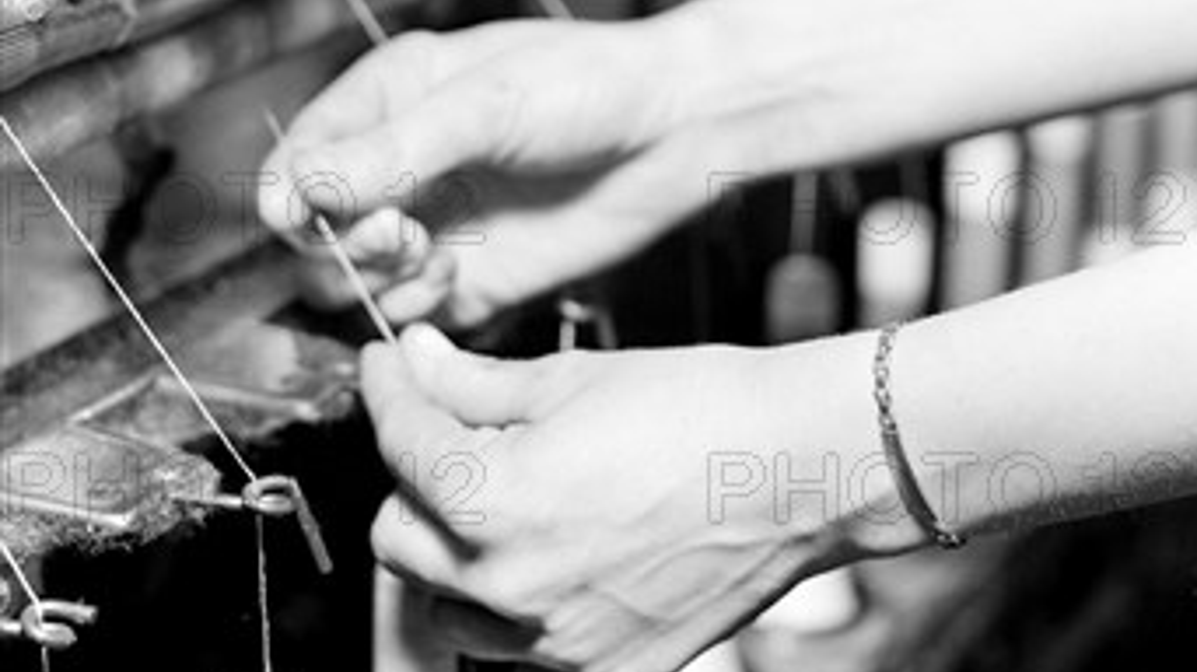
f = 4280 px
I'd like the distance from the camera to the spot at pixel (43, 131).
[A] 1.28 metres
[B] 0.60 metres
[A]
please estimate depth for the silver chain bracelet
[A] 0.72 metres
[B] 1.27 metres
[B]
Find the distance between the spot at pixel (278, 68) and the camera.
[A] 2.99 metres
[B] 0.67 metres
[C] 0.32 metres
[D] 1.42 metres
[D]
